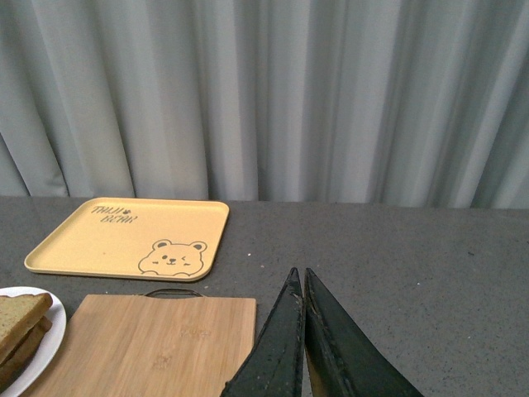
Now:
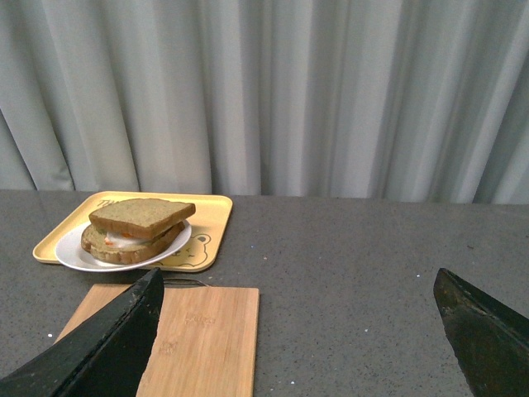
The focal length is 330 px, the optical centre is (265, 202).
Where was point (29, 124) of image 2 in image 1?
[21, 129]
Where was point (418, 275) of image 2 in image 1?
[419, 283]
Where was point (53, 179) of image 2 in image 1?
[47, 184]
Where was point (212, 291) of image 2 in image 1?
[208, 302]
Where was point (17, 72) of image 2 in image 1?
[9, 76]
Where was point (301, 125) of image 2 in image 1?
[298, 129]
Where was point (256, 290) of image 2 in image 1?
[253, 300]
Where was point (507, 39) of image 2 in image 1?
[507, 42]
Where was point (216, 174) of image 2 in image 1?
[213, 179]
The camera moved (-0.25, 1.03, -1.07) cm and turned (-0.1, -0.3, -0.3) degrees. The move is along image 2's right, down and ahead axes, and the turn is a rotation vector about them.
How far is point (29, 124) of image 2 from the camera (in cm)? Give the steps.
Match in image 1: (21, 129)
Lens distortion: small
With the camera's turn undone = (21, 129) rotated by (0.1, 0.3, 0.3) degrees = (24, 127)
Disparity in x = 24 - 29 = -5 px, too small to triangulate
Depth ≈ 66.1 cm
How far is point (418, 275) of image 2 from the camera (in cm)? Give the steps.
Match in image 1: (419, 283)
Lens distortion: small
With the camera's turn undone = (419, 283) rotated by (0.1, 0.3, 0.3) degrees = (421, 283)
Disparity in y = 283 - 275 = 8 px, too small to triangulate
Depth ≈ 50.6 cm
